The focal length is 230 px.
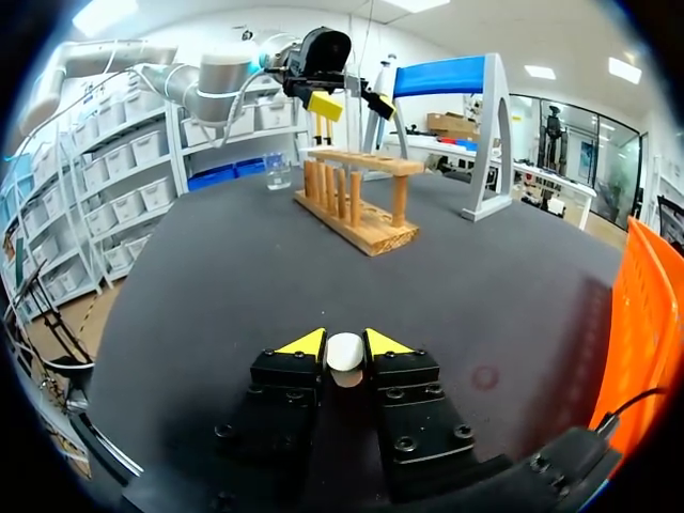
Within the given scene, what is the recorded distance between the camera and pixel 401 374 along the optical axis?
72mm

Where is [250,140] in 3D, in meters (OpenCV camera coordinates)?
(-1.005, -1.145, 2.008)

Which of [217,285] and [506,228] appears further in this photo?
[506,228]

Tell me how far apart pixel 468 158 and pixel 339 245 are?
1.926 meters

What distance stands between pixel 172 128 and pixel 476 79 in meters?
1.949

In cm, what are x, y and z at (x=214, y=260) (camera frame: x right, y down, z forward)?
(-15.3, 1.2, 22.8)

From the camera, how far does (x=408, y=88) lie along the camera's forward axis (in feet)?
1.157

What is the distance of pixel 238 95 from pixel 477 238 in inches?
17.26

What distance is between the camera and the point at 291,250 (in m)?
0.240

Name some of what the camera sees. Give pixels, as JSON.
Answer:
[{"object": "small white stopper", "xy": [345, 358]}, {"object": "small glass beaker", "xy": [276, 170]}]

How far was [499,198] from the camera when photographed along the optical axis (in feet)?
1.124

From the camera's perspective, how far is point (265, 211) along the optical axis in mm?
360

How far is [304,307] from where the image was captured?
6.48 inches

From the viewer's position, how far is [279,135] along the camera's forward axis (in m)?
2.126

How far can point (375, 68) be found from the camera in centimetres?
224.5

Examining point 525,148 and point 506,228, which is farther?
point 525,148

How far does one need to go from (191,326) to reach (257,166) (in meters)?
1.758

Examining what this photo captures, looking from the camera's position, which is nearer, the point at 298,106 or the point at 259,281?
the point at 259,281
